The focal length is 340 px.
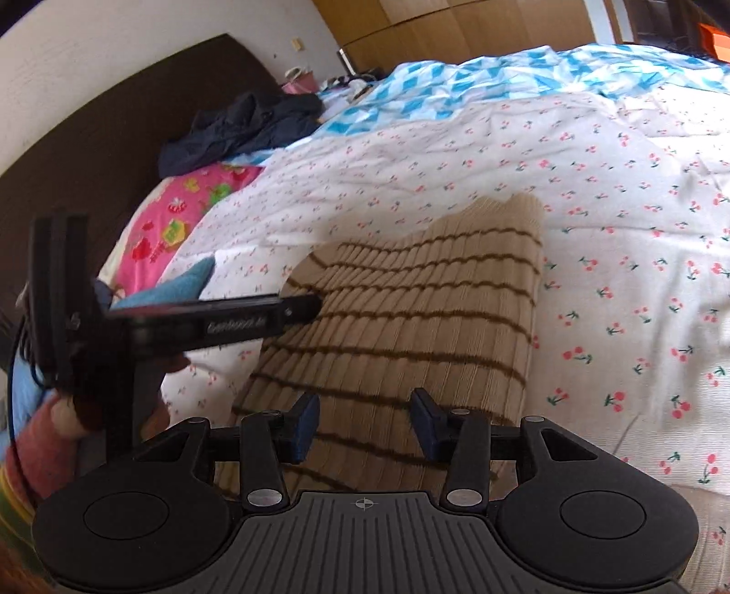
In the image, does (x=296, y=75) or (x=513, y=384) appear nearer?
(x=513, y=384)

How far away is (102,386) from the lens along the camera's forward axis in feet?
0.381

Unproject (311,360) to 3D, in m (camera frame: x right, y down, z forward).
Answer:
(-0.033, 0.027, 0.205)

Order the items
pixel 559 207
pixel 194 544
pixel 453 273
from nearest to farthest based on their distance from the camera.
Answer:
pixel 194 544 → pixel 453 273 → pixel 559 207

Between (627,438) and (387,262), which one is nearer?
(627,438)

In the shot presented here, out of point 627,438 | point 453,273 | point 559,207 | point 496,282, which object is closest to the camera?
point 627,438

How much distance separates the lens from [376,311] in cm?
20.9

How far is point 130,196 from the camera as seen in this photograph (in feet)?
2.697

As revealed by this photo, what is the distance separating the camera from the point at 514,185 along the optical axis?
306 mm

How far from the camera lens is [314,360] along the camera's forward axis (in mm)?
204

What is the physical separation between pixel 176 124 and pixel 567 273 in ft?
4.071

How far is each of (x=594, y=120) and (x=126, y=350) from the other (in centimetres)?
47.2

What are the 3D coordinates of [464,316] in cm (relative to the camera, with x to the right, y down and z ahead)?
(5.3, 0.0, 17.8)

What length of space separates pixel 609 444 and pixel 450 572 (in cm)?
15.4

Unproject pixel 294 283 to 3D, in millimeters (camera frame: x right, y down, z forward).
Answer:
(-59, -27, 279)

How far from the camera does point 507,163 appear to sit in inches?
13.61

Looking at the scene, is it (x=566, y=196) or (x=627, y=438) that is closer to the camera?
(x=627, y=438)

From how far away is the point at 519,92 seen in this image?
462 mm

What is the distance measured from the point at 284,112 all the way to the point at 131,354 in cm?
96.3

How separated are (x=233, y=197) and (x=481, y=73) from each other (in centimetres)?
64.6

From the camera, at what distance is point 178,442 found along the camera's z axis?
0.232 ft

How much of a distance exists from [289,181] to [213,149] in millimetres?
328

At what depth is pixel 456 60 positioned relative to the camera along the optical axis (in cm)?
164.3
